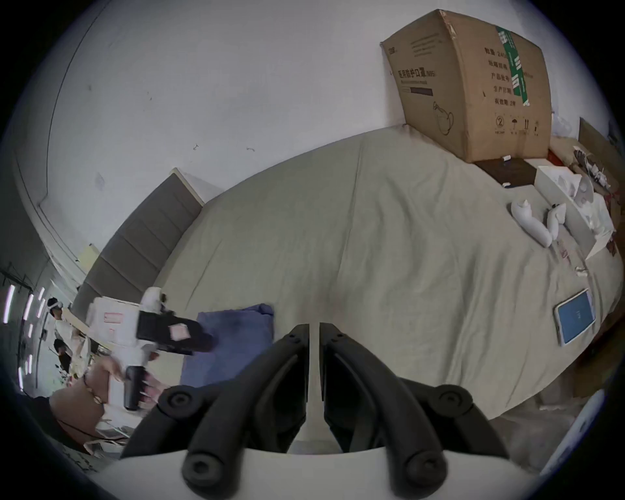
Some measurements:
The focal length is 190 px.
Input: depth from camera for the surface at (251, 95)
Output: 29.2 in
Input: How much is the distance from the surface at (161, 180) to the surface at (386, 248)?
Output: 65.8 in
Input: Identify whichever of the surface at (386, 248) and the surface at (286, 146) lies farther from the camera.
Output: the surface at (286, 146)
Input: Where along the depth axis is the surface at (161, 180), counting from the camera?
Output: 43.5 in
